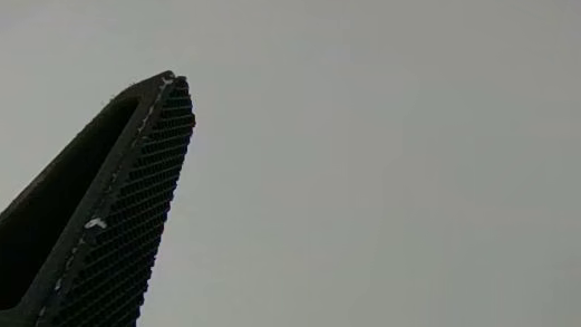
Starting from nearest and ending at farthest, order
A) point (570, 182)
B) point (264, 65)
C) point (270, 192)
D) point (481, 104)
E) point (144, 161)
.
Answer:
point (144, 161)
point (570, 182)
point (270, 192)
point (481, 104)
point (264, 65)

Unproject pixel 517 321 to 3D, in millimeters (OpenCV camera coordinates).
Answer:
(79, 55, 245)

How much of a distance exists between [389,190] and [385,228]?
0.071ft

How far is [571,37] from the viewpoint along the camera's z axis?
36.7 centimetres

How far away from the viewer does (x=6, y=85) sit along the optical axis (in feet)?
1.331

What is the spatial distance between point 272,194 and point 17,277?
8.65 inches

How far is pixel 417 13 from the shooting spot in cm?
40.4

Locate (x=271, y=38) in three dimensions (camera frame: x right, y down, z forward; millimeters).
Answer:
(-9, -69, 406)

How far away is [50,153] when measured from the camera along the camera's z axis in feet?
1.168

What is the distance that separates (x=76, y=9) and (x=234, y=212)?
0.709 feet

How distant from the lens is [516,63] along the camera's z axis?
1.170ft

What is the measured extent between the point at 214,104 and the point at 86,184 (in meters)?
0.262

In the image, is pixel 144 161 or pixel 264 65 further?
pixel 264 65

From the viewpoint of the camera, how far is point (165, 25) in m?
0.431

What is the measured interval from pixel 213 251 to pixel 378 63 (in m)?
0.139

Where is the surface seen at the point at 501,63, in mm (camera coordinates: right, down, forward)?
(108, -51, 359)

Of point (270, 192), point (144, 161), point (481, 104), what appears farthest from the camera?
point (481, 104)

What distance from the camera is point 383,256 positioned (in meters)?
0.278

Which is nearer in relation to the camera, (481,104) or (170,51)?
(481,104)

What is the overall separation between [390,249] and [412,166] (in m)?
0.047

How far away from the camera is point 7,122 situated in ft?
1.243

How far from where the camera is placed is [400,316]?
256 mm

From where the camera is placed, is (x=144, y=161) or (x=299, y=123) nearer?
(x=144, y=161)
